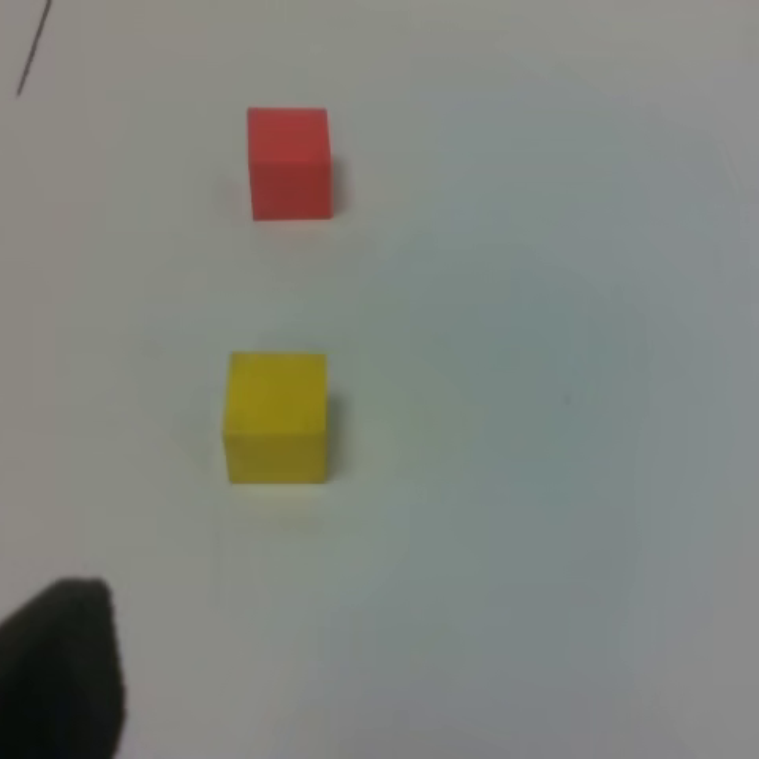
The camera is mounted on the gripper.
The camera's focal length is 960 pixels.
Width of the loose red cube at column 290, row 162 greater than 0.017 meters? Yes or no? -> Yes.
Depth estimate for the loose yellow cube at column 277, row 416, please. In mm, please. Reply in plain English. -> Looking through the camera, the loose yellow cube at column 277, row 416 is about 383 millimeters away.
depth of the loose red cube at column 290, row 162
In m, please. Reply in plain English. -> Looking through the camera, the loose red cube at column 290, row 162 is about 0.476 meters away.
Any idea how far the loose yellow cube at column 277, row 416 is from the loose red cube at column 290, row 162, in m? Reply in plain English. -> The loose red cube at column 290, row 162 lies at a distance from the loose yellow cube at column 277, row 416 of about 0.153 meters.
